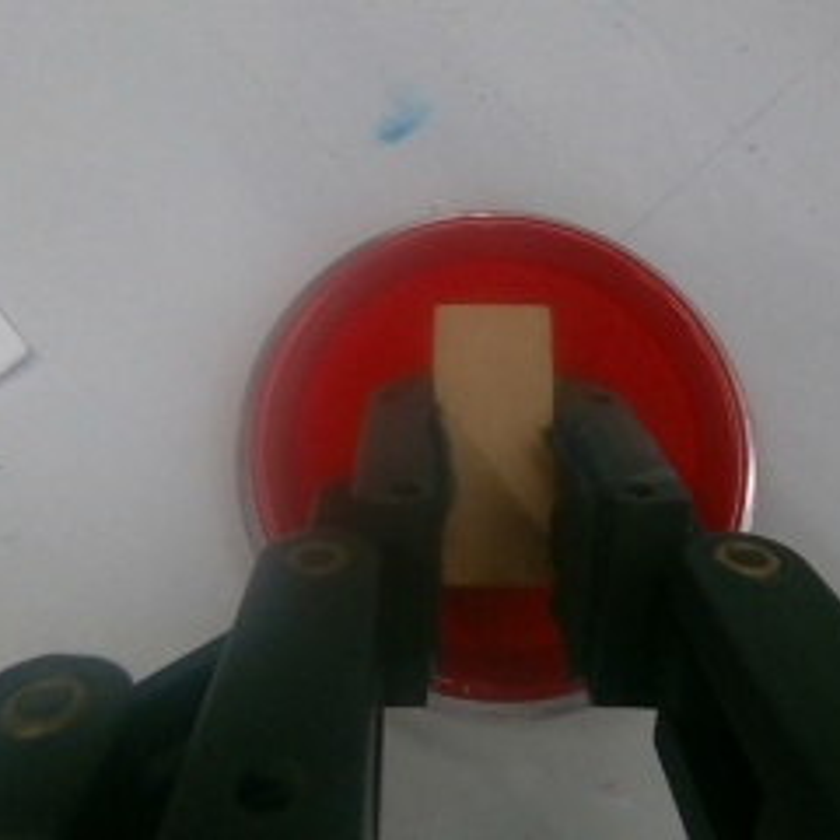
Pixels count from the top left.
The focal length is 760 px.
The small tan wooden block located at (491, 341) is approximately 0.011 meters in width.
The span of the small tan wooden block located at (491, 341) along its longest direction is 0.034 meters.
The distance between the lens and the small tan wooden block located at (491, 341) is 0.094 meters.
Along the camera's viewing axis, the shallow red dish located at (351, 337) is 0.123 meters out.
